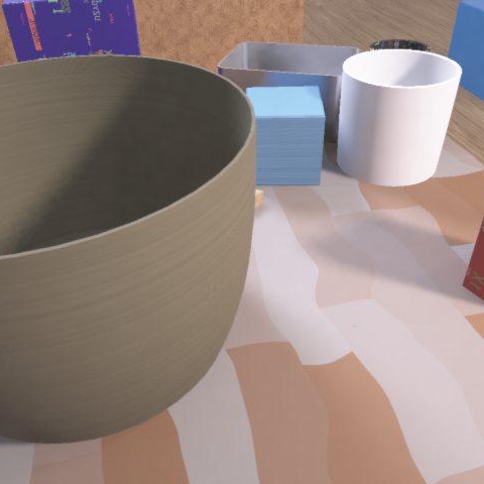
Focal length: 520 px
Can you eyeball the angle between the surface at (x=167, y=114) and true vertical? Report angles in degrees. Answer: 2 deg
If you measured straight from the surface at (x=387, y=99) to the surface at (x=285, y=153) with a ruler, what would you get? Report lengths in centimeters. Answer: 8.1 cm
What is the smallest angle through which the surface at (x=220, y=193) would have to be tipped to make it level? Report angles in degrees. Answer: 90 deg
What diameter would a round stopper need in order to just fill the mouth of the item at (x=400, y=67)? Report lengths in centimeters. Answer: 7.9 cm
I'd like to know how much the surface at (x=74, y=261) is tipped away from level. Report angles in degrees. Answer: 90 deg
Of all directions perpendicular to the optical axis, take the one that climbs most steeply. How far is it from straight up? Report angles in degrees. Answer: 37 deg
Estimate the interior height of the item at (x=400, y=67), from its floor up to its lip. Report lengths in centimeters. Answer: 7.5 cm
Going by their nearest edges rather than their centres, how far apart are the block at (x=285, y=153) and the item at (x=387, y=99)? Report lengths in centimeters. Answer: 1.6 cm
